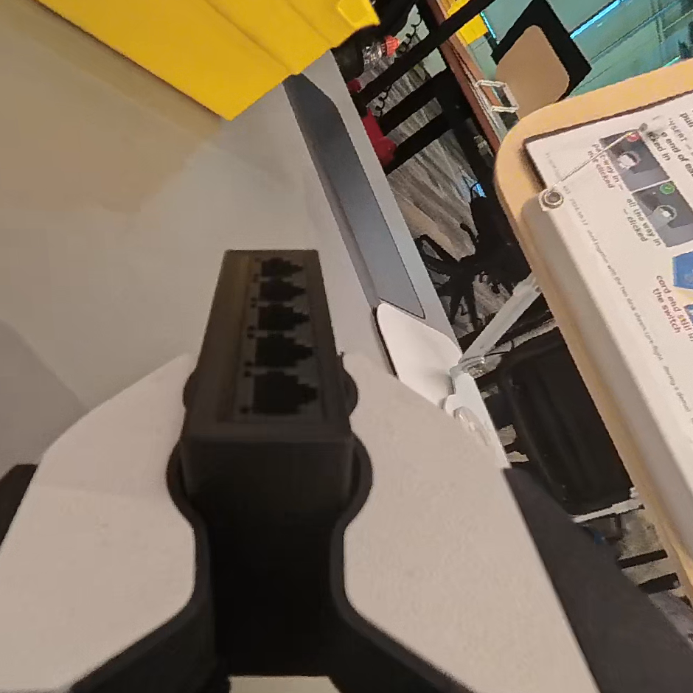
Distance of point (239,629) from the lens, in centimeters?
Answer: About 9.2 centimeters.
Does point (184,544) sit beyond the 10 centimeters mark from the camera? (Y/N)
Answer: N.
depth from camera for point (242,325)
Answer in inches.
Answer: About 4.4 inches.
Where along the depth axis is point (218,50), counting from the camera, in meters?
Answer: About 0.327 meters.
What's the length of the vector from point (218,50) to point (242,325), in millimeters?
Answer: About 269 millimeters.
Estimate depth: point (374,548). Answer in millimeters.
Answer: About 78 millimeters.
